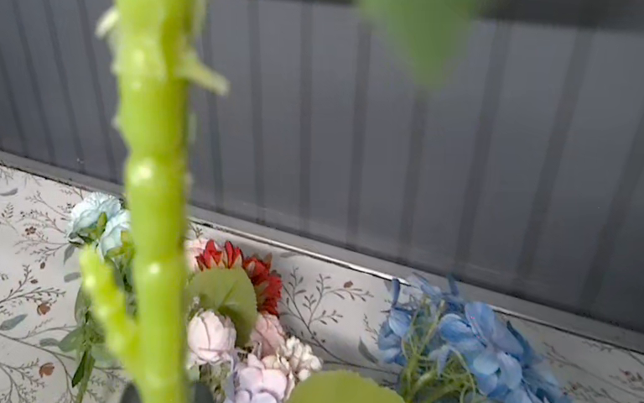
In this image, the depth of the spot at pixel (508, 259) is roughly 66.3cm.
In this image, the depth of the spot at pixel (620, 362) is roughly 61.7cm.
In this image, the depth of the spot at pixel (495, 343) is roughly 45.2cm.
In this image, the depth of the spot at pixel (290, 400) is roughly 44.8cm.
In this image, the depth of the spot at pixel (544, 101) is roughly 54.9cm.
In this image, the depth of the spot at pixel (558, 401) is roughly 45.1cm.
